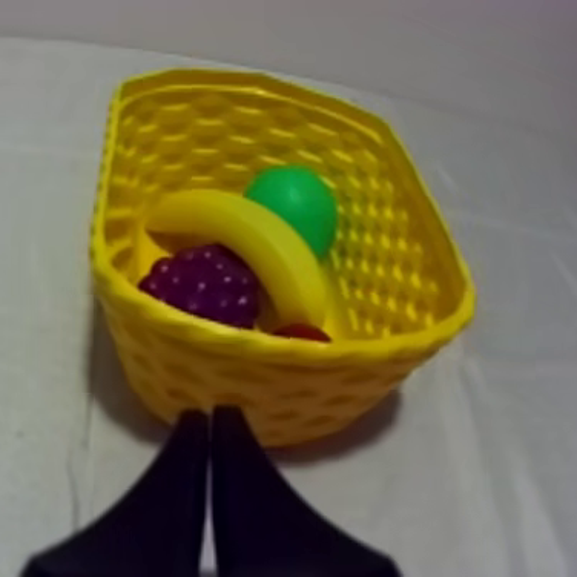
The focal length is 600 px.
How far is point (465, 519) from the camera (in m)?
0.299
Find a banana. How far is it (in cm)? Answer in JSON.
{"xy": [240, 243], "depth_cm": 34.5}
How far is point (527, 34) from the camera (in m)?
0.604
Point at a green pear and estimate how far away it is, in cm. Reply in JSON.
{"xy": [295, 201], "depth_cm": 36.6}
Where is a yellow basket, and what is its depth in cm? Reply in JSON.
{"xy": [160, 361], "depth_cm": 24.7}
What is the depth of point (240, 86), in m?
0.377
